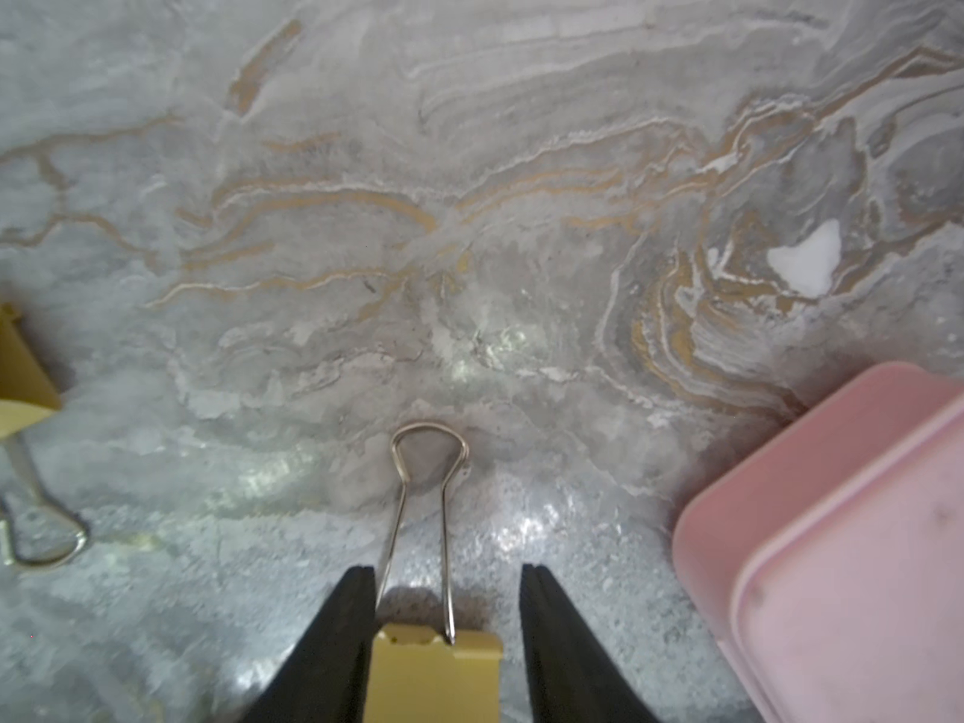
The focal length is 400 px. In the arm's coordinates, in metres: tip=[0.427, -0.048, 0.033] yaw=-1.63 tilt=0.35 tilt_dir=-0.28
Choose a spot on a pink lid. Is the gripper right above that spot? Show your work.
Pink lid: pixel (898, 533)
Spot straight below the gripper: (447, 538)
Offset right in the image ≈ 0.104 m
Offset up in the image ≈ 0.013 m
Image right, in the arm's axes = (cos(yaw), sin(yaw)) = (cos(-1.63), sin(-1.63)) = (-0.059, -0.998)
Image up, in the arm's axes = (-sin(yaw), cos(yaw)) = (0.998, -0.059)
Move = offset right × image right + offset up × image up = 0.104 × (-0.059, -0.998) + 0.013 × (0.998, -0.059) = (0.007, -0.105) m
New position = tip + move = (0.427, -0.048) + (0.007, -0.105) = (0.434, -0.153) m
Length of the move = √(0.007² + (-0.105)²) = 0.105 m
Lined up (within 0.02 m)? 0.105 ≥ 0.02, so no
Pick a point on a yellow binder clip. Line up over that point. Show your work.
Yellow binder clip: pixel (435, 670)
Spot straight below the gripper: (447, 538)
Offset right in the image ≈ -0.003 m
Offset up in the image ≈ -0.029 m
Image right, in the arm's axes = (cos(yaw), sin(yaw)) = (cos(-1.63), sin(-1.63)) = (-0.059, -0.998)
Image up, in the arm's axes = (-sin(yaw), cos(yaw)) = (0.998, -0.059)
Move = offset right × image right + offset up × image up = -0.003 × (-0.059, -0.998) + (-0.029) × (0.998, -0.059) = (-0.029, 0.005) m
New position = tip + move = (0.427, -0.048) + (-0.029, 0.005) = (0.398, -0.043) m
Length of the move = √((-0.029)² + 0.005²) = 0.029 m
Lined up before moving (within 0.02 m)? 0.029 ≥ 0.02, so no
